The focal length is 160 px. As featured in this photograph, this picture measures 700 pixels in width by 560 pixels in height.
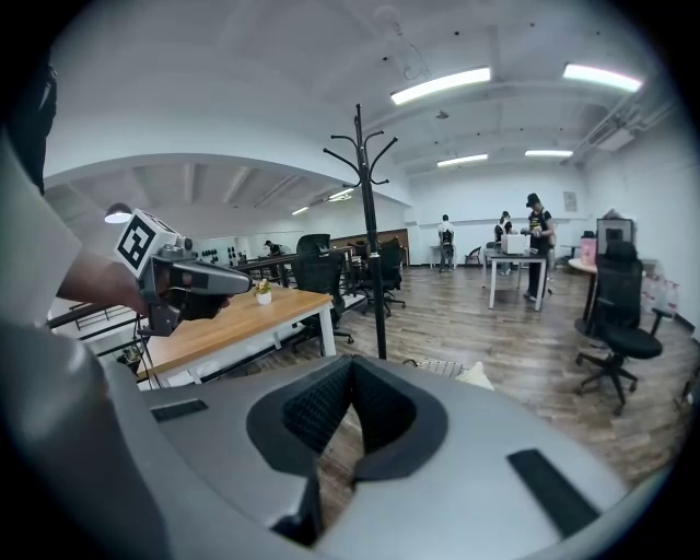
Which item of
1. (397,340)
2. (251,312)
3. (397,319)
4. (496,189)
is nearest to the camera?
(251,312)

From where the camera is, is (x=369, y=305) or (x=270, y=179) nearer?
(x=369, y=305)

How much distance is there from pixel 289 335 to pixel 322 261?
1055mm

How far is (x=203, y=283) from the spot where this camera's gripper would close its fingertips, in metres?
0.189

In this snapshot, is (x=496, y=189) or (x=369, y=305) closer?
(x=369, y=305)

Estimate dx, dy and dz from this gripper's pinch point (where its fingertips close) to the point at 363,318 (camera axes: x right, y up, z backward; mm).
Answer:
(163, -537, -2150)

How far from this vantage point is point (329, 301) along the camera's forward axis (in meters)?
0.997

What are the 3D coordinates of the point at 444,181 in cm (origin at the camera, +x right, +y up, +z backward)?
(283.3, 294.4, -427.4)

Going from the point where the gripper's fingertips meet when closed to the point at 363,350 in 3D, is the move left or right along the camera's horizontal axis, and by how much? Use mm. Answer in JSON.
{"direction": "right", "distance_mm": 118}

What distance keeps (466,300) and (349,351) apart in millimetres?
2034

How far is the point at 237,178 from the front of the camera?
12.629ft

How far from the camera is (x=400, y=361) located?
131.8 centimetres

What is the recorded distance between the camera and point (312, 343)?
5.746 feet

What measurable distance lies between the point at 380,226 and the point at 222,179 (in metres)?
5.486

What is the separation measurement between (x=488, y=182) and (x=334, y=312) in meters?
5.414

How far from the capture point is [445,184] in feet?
14.060

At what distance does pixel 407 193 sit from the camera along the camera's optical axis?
4672 millimetres

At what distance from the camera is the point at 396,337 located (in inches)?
66.92

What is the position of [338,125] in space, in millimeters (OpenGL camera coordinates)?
(-249, 2701, -2322)

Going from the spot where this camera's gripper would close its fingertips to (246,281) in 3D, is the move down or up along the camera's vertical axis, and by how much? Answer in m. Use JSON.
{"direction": "up", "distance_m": 0.046}

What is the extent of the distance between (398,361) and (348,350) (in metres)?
0.511

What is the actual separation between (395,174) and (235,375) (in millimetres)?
5212

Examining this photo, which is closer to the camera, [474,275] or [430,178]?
[474,275]

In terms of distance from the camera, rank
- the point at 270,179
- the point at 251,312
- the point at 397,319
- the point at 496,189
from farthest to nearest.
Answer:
the point at 270,179, the point at 496,189, the point at 397,319, the point at 251,312

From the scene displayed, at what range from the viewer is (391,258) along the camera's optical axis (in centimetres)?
263.5

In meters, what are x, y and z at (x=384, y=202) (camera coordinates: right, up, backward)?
(1.176, 2.715, -5.717)

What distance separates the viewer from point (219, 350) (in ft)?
1.679
